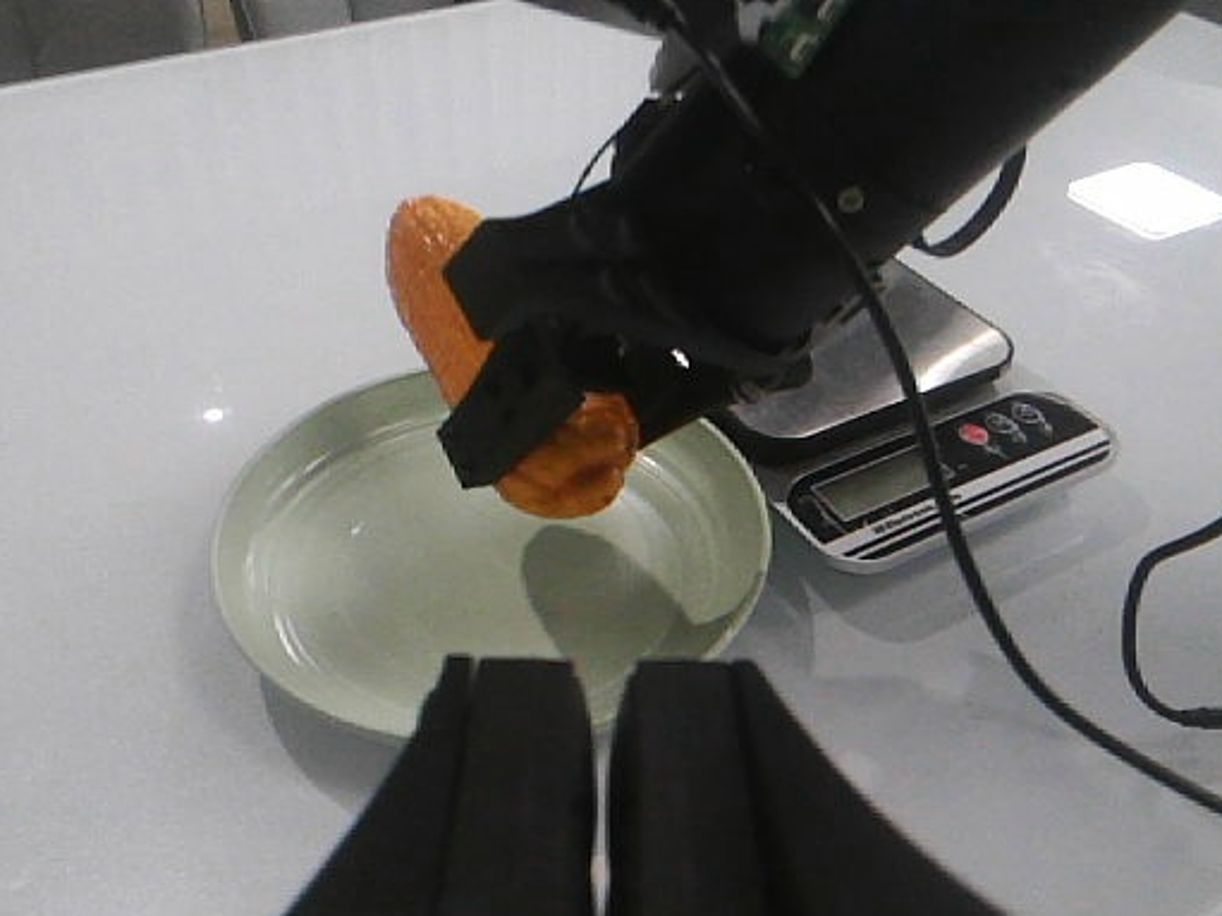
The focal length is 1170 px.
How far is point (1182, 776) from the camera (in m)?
0.377
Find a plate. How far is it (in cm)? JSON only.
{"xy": [362, 568], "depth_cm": 43.1}
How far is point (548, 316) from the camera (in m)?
0.289
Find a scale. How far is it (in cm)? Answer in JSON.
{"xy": [831, 446], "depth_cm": 45.5}
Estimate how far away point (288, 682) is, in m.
0.369
